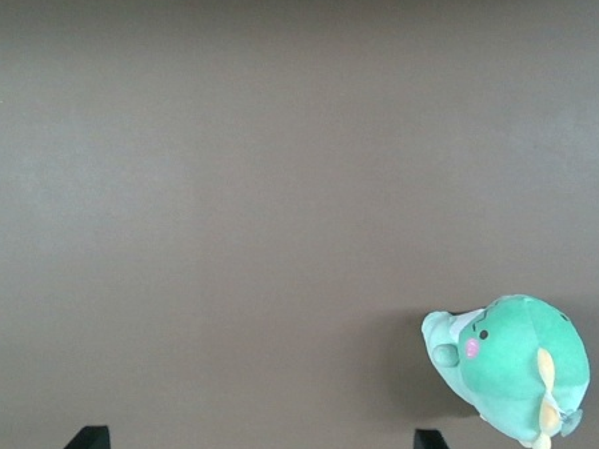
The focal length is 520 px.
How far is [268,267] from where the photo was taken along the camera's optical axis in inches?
23.17

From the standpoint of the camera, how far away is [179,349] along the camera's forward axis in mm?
592

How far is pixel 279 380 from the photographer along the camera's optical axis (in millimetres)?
590

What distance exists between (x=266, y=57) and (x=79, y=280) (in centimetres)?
33.2

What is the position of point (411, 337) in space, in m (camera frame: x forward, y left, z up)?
(0.585, -0.128, -0.130)

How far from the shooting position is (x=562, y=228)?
0.580 m

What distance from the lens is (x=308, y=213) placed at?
0.587m

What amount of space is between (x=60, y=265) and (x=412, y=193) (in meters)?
0.413

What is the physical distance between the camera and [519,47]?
580mm

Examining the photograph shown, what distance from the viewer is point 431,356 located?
1.761 feet

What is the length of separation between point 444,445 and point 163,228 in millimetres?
503

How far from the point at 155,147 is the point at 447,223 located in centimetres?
34.1

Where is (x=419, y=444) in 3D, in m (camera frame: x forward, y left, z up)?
(0.141, -0.034, -0.062)

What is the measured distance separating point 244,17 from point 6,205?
13.69 inches

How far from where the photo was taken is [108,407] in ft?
1.952

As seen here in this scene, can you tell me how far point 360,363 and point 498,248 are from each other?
0.204 meters

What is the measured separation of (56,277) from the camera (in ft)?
1.951

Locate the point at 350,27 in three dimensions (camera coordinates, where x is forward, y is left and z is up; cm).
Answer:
(58.5, -5.6, 21.8)
